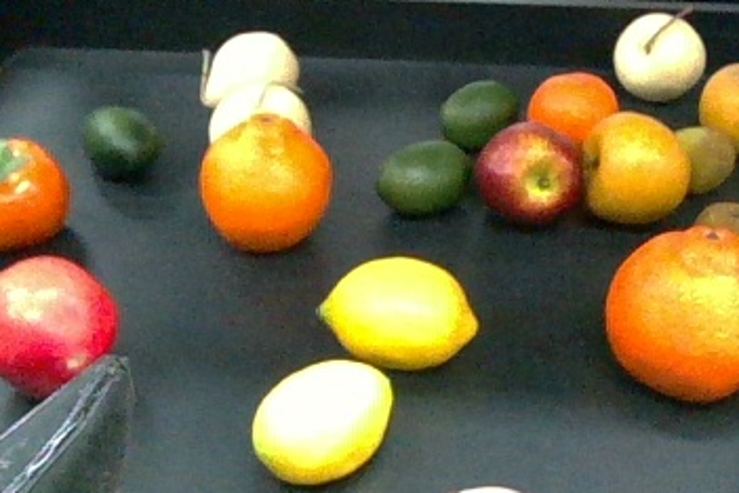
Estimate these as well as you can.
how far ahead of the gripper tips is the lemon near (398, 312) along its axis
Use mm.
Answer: about 332 mm
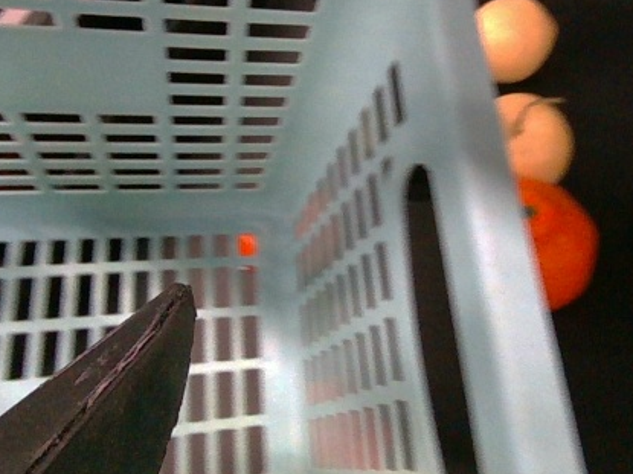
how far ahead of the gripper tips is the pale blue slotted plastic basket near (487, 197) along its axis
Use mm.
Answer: about 67 mm
